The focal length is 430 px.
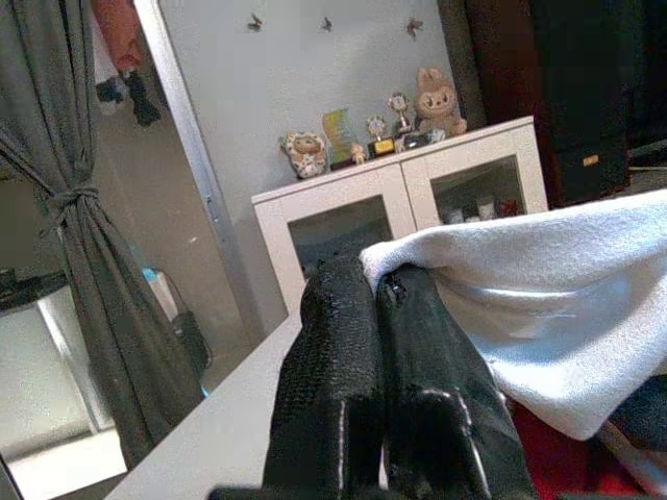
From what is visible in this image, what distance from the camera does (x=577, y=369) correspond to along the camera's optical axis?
9.1cm

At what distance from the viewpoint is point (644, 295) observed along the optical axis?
0.086 meters

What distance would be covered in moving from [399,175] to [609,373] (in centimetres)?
97.4

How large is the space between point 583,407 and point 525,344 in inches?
0.66

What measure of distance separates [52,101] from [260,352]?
39.32 inches

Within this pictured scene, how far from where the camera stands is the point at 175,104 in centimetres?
130.3

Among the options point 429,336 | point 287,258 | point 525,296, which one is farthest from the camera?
point 287,258

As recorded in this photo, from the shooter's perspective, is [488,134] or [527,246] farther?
[488,134]

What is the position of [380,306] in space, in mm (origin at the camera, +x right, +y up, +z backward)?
(8, -10, -77)

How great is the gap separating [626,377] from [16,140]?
4.547ft

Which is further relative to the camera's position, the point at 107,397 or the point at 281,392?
the point at 107,397

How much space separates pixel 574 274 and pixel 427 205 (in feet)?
3.287

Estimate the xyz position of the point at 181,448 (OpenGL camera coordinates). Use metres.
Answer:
(-0.141, -0.180, -0.381)

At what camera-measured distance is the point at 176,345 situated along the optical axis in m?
1.226

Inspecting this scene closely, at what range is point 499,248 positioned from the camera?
8.0 centimetres

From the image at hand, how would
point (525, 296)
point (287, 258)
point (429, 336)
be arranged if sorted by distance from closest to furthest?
point (429, 336) → point (525, 296) → point (287, 258)

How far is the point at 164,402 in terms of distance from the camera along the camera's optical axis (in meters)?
1.199

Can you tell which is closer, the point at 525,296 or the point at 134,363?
the point at 525,296

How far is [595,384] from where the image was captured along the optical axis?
8.8 cm

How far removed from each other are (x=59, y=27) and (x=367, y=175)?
883 mm

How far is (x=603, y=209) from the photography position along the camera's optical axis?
7.7 cm

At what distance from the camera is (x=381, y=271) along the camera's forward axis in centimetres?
8.4

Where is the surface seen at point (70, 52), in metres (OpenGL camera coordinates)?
(-0.700, 0.524, -1.097)
